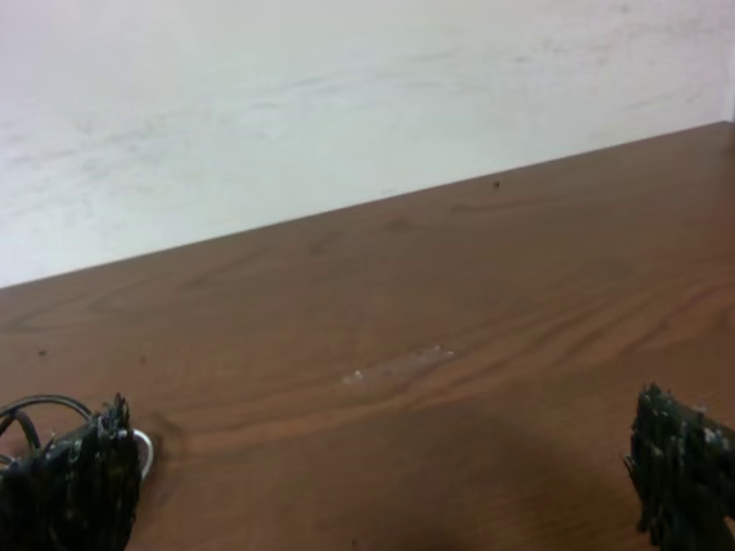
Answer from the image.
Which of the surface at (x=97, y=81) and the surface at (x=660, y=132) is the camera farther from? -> the surface at (x=660, y=132)
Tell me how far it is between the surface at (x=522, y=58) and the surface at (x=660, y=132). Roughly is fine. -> 0.22m
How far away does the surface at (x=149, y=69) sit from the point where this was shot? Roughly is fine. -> 0.51m
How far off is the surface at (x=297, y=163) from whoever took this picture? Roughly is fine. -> 0.59m
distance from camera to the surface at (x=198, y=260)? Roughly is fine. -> 0.57m
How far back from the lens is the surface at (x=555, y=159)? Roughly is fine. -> 0.62m
